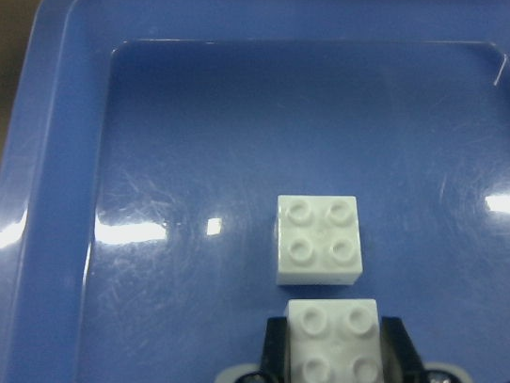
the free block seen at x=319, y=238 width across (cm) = 3.2
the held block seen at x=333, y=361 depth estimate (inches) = 5.6
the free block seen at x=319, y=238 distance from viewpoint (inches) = 6.6
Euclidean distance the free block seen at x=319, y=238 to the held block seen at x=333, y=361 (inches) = 1.8
